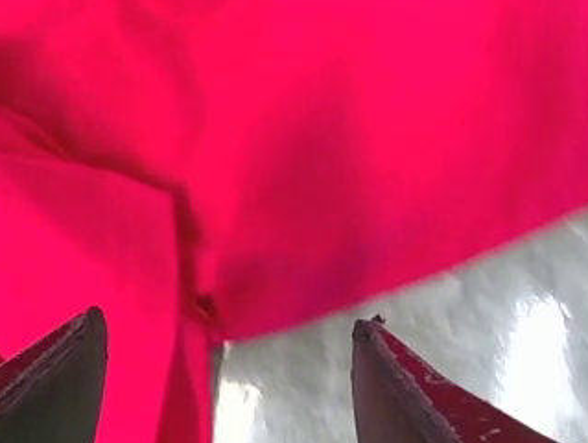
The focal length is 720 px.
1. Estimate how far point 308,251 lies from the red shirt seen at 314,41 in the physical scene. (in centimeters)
6.3
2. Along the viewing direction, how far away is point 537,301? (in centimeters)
22.3
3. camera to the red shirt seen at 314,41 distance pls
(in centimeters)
22.0
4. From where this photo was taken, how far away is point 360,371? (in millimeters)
138
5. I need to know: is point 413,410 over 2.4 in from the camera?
yes
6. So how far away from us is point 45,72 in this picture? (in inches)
8.6
